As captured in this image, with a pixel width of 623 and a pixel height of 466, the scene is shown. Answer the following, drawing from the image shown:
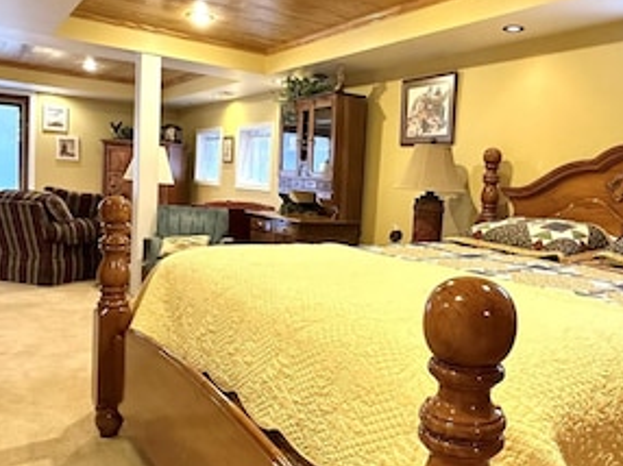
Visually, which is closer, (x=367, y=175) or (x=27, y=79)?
(x=367, y=175)

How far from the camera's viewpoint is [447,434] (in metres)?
0.68

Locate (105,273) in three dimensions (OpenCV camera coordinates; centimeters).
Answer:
(-77, 15, 237)

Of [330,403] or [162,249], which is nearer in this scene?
[330,403]

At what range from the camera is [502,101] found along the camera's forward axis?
3670 millimetres

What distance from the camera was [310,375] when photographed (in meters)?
1.25

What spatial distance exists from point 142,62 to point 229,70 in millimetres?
756

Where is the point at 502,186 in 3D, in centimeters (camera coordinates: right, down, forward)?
(124, -30, 365)

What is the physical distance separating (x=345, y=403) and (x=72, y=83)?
23.7 ft

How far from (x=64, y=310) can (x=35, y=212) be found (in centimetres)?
107

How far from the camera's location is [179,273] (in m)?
2.09

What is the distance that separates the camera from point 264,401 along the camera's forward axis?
54.8 inches

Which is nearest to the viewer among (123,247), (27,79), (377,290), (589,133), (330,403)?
(330,403)

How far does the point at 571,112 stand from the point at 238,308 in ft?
8.22

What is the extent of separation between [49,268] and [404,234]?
318 cm

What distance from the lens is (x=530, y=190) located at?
3.29 m

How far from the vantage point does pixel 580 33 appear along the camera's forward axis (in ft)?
10.4

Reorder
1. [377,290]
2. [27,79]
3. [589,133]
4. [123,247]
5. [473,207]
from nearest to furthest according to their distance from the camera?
1. [377,290]
2. [123,247]
3. [589,133]
4. [473,207]
5. [27,79]

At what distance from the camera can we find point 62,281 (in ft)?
18.6

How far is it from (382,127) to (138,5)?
1.98 meters

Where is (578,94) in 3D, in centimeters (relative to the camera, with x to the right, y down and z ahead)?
(154, -79, 319)

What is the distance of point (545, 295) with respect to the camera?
1.59 metres

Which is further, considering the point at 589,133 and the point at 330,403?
the point at 589,133
